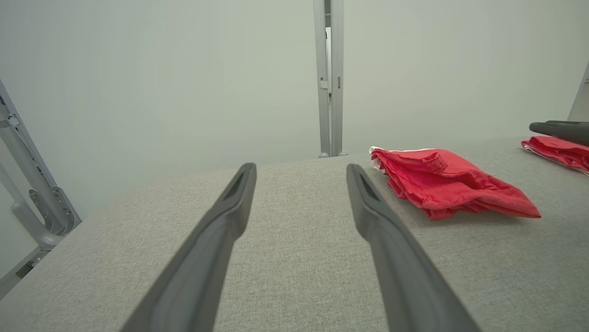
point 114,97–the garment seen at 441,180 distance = 879 mm
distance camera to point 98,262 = 287 mm
